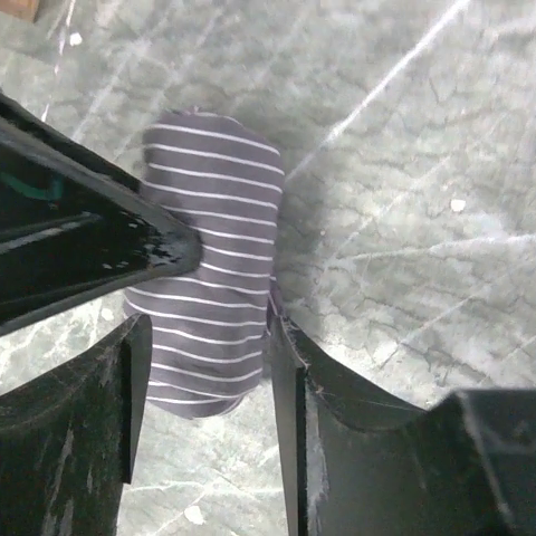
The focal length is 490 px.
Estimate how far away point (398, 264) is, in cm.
17.2
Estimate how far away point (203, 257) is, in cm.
16.1
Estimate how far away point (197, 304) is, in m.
0.163
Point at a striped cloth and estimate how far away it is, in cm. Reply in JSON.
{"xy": [213, 178], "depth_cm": 15.8}
